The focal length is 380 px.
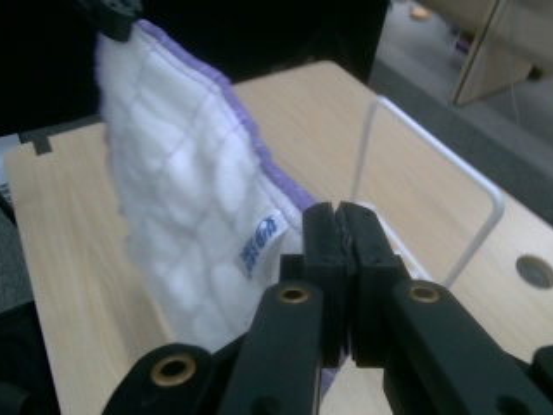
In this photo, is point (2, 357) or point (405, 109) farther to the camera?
point (405, 109)

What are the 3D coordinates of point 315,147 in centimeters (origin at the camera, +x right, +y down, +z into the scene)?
(6.2, -9.3, 58.8)

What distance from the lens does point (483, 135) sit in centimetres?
162.4

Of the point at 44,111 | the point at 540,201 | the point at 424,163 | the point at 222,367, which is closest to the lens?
the point at 222,367

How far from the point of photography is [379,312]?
7.7cm

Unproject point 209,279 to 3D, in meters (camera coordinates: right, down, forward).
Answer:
(-0.034, 0.037, 0.196)

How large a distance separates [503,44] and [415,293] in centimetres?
185.4

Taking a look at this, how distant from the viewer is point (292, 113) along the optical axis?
64.4 centimetres

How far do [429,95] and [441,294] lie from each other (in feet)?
6.489

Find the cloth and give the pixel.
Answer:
(194, 208)

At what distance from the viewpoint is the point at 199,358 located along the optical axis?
59 mm

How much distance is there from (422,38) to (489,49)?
2.353ft

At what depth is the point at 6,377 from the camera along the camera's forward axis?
0.446m

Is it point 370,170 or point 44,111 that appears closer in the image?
point 370,170

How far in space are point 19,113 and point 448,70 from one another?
1.948 metres

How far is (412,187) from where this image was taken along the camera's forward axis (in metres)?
0.535

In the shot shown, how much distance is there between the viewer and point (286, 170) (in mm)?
554

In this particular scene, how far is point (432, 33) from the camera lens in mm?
2274
